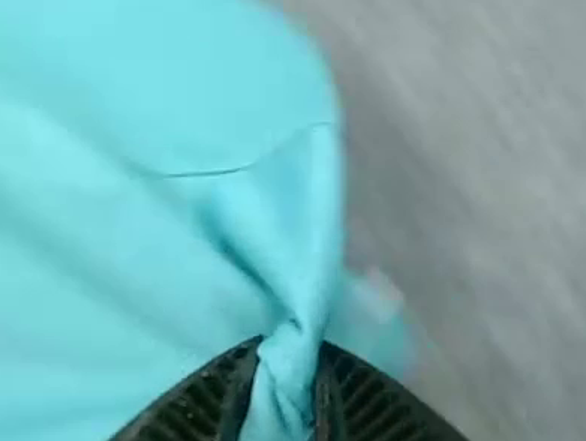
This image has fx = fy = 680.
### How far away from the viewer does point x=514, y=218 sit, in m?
0.211

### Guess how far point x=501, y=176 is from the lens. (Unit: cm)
21.2

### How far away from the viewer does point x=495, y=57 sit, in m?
0.216

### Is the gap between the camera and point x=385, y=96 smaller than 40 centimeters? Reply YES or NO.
YES

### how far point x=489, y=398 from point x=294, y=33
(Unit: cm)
12.4

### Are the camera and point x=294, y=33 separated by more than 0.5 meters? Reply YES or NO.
NO

